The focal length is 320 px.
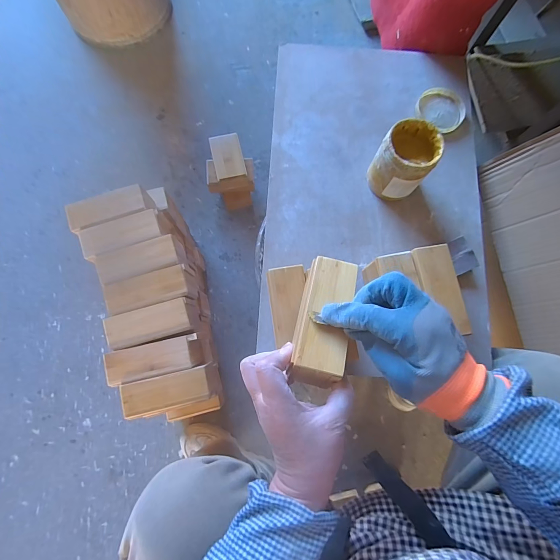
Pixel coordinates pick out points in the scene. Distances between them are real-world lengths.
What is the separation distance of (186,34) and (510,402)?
134.7cm

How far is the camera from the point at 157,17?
105.1 centimetres

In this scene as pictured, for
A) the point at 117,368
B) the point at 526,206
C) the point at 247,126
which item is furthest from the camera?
the point at 247,126

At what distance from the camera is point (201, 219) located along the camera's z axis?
93.5 cm

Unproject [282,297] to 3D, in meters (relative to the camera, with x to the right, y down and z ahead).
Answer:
(0.004, 0.022, 0.418)

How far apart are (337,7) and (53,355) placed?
1.42 m

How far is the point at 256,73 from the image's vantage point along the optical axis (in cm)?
105.5

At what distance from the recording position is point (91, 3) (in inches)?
36.75

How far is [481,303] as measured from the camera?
1.672 ft

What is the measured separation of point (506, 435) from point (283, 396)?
176mm

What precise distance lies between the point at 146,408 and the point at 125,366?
0.225 feet

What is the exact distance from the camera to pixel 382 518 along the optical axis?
0.43 meters

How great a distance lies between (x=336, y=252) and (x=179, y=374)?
0.30 meters

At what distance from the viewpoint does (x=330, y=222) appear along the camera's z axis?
1.731ft

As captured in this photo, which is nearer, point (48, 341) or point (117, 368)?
point (117, 368)

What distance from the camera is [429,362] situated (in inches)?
10.01

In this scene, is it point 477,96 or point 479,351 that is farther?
point 477,96

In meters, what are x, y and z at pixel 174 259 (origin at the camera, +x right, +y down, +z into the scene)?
(-0.168, -0.033, 0.511)

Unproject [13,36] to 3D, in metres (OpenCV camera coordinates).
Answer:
(-0.884, -0.808, 1.059)

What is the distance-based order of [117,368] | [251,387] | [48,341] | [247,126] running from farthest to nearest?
[247,126], [48,341], [117,368], [251,387]

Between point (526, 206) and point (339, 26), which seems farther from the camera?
point (339, 26)

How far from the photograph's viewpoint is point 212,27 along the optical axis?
3.603 feet

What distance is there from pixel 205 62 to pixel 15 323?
977 mm
